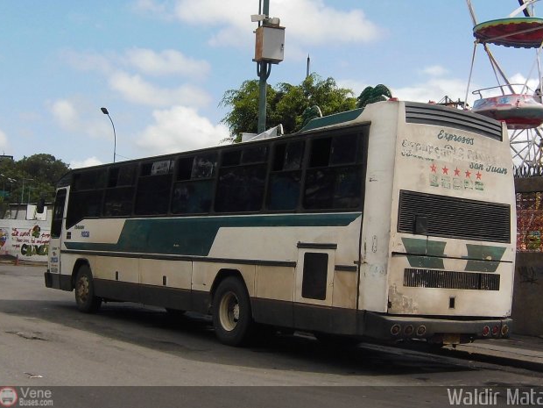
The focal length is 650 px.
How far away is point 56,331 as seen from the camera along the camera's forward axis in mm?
11813

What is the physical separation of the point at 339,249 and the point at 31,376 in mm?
4230

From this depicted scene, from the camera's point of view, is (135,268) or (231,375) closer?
(231,375)

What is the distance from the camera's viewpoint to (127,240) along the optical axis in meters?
13.8

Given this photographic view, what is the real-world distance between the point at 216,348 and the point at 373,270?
3.53 m

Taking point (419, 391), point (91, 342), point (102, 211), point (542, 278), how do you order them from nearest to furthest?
point (419, 391) → point (91, 342) → point (542, 278) → point (102, 211)

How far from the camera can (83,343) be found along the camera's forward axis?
34.4 feet

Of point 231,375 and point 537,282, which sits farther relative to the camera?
point 537,282

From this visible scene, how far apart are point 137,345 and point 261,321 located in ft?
6.96

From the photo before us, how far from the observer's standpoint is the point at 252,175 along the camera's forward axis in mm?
10836

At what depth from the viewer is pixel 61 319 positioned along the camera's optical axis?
536 inches

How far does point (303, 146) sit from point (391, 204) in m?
2.07

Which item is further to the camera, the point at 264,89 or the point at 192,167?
the point at 264,89

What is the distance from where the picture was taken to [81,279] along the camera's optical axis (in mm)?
15344

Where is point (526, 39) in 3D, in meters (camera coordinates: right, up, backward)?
(15.09, 9.73, -38.37)

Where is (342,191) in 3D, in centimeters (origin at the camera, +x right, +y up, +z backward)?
(99, 17, -911)

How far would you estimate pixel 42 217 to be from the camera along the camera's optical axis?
201 ft

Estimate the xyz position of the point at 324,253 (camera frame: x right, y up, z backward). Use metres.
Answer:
(0.75, -0.69, -9.18)

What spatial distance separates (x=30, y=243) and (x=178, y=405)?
37.2 m

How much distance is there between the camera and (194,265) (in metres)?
11.8

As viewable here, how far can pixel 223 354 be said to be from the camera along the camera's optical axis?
10156 mm

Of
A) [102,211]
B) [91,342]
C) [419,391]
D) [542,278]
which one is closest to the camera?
[419,391]

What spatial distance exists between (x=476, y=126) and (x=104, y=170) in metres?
8.87
